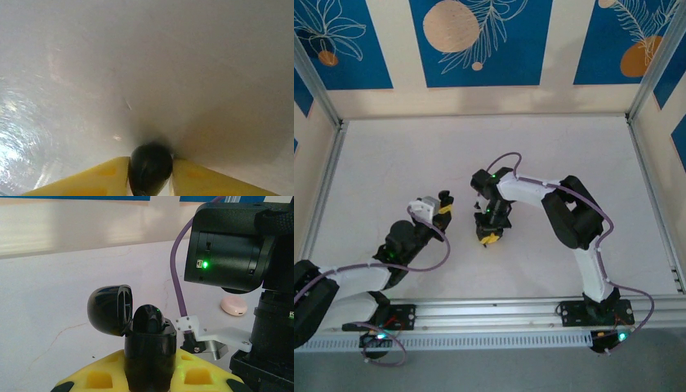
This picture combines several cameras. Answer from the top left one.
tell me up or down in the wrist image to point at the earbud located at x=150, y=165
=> up
